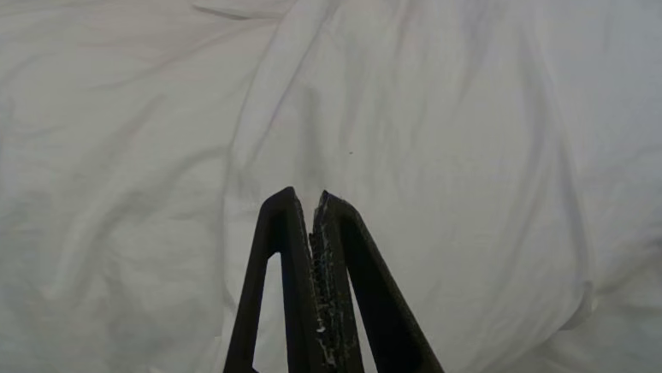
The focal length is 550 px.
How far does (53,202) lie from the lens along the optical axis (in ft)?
1.26

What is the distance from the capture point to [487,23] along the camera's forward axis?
418 millimetres

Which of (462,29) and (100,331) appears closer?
(100,331)

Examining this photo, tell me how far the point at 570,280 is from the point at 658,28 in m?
0.19

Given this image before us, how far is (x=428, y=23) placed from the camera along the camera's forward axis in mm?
426

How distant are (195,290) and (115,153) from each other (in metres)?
0.12

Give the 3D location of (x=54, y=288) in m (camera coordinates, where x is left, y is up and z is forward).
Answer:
(0.202, -0.074, 0.377)

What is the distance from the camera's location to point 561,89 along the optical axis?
0.38 meters

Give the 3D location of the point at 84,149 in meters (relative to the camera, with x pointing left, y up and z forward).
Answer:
(0.187, 0.028, 0.401)

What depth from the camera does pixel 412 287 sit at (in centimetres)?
34.9

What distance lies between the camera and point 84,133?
40.6cm

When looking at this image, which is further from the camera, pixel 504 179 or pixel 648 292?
pixel 648 292

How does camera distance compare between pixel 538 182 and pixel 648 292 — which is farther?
pixel 648 292

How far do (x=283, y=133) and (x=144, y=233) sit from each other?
0.410ft

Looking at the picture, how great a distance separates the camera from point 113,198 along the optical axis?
39.2 centimetres

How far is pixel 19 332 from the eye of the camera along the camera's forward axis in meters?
0.38

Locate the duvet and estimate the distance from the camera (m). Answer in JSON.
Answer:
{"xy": [64, 180], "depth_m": 0.390}

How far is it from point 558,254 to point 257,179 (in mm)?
202
